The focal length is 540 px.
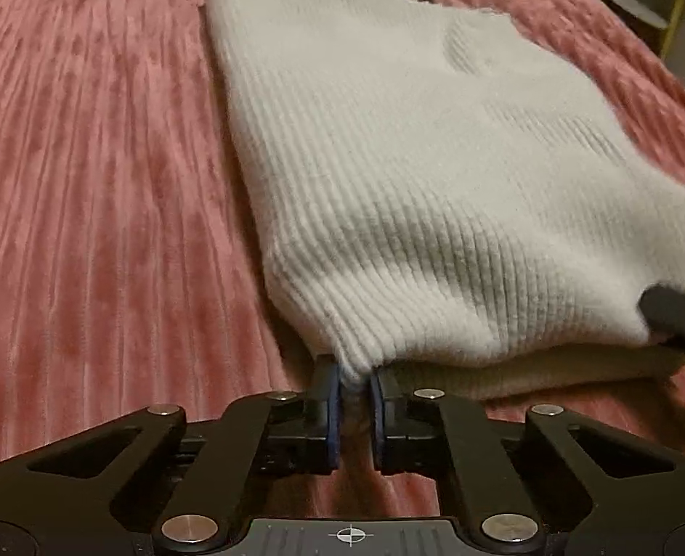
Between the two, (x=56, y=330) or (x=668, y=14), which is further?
(x=668, y=14)

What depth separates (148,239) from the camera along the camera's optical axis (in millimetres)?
195

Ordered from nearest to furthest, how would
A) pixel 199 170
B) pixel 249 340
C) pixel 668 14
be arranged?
pixel 249 340 → pixel 199 170 → pixel 668 14

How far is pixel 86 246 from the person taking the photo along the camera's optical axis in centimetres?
18.6

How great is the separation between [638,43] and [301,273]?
23.43 inches

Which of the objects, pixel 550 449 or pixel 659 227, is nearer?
pixel 550 449

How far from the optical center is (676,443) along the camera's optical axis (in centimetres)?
20.3

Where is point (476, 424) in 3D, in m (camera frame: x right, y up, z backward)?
(0.024, -0.026, -0.093)

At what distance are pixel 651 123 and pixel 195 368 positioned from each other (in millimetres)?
410

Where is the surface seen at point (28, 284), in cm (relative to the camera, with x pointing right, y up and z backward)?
(-11.2, -0.4, -17.1)

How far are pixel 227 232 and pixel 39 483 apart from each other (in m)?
0.149

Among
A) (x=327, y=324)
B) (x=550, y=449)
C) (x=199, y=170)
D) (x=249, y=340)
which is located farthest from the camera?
(x=199, y=170)

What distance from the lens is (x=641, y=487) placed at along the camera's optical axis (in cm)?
6.6

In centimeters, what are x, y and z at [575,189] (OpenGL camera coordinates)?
(8.5, 3.1, -18.5)

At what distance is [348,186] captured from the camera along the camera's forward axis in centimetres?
16.7

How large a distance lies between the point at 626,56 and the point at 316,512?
539mm

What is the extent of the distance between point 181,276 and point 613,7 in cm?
215.8

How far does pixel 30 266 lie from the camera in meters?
0.176

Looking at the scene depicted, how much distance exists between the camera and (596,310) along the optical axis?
0.156m

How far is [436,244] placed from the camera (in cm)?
15.1

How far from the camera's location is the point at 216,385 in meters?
0.168

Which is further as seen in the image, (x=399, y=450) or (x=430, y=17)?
(x=430, y=17)

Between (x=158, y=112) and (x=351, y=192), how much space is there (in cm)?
12.5
